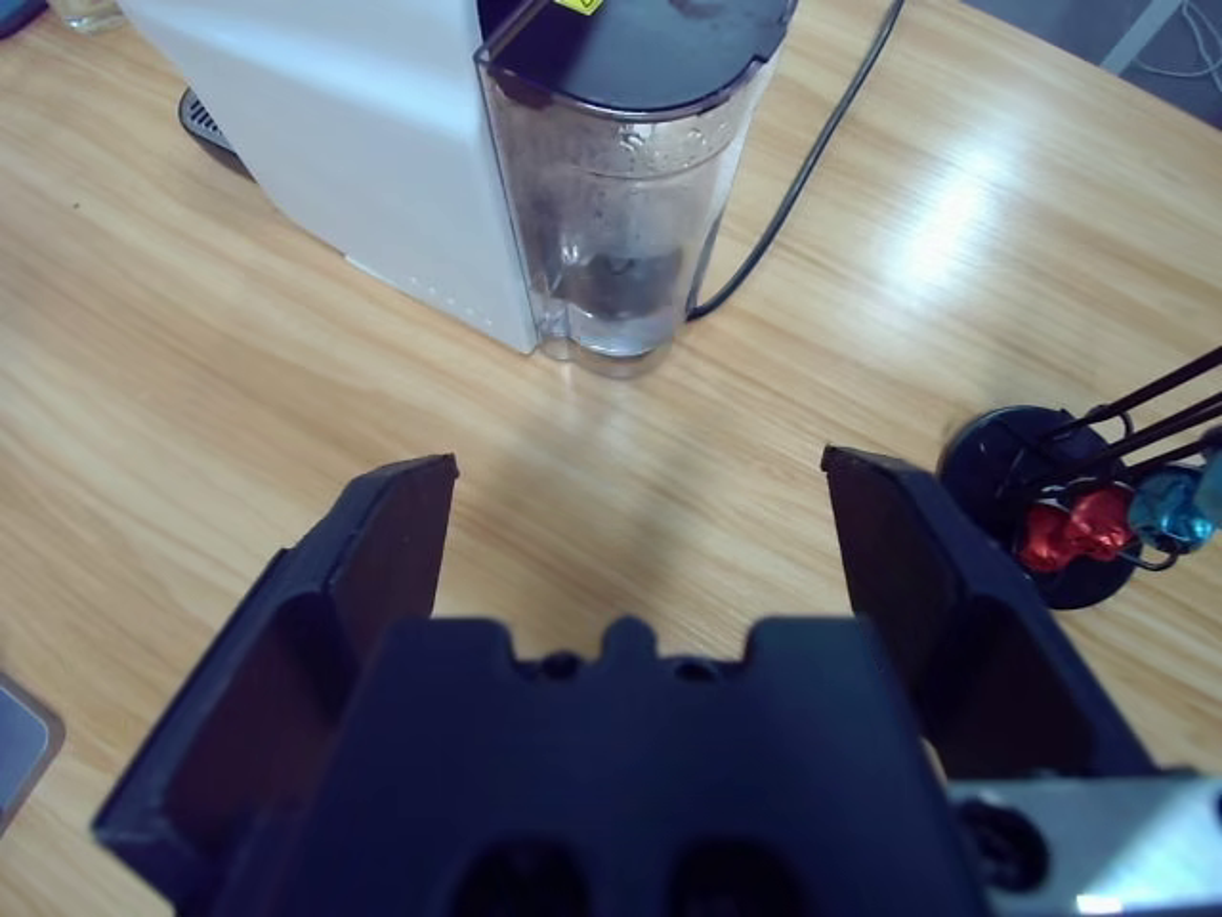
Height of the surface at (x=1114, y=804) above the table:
23.7cm
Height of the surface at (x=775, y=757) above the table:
23.6cm
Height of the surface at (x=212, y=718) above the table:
22.4cm
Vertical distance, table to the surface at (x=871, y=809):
24.0cm
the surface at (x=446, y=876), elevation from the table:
24.1cm
